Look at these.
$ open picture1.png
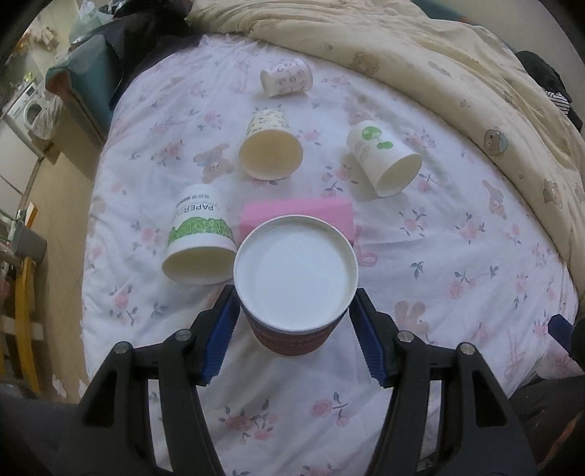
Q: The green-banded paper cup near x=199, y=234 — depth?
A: I'd say 16.4 cm.
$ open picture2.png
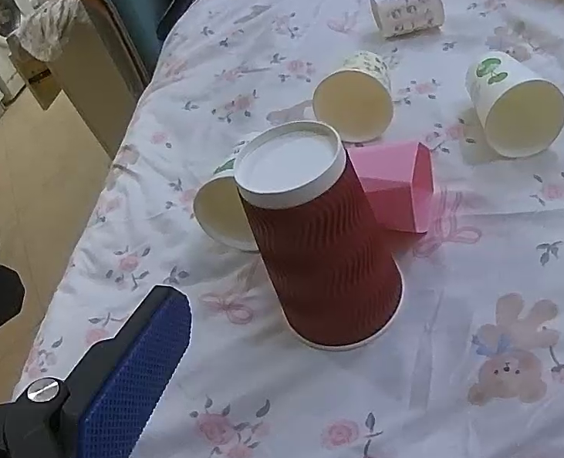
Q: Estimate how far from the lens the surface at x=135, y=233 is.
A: It's about 42.7 cm away.
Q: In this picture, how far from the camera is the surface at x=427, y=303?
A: Its depth is about 29.2 cm.
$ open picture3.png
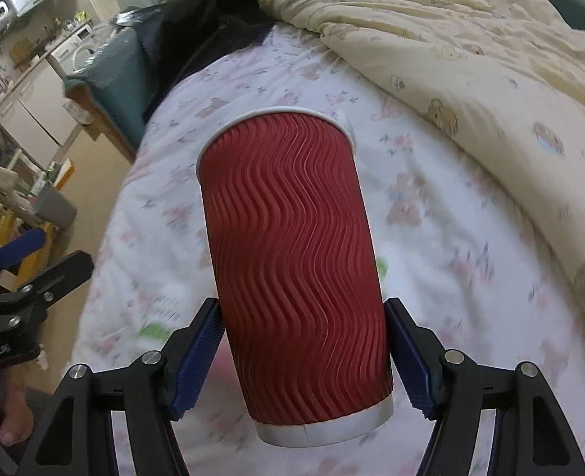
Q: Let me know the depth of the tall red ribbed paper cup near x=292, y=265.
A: Estimated at 9.1 cm.
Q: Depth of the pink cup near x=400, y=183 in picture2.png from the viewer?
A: Somewhere near 29.4 cm.
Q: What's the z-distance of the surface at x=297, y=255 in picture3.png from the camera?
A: That's 9.1 cm.
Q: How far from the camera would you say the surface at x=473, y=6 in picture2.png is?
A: Approximately 49.5 cm.
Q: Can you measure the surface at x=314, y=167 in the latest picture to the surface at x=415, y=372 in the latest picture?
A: Looks like 7.9 cm.
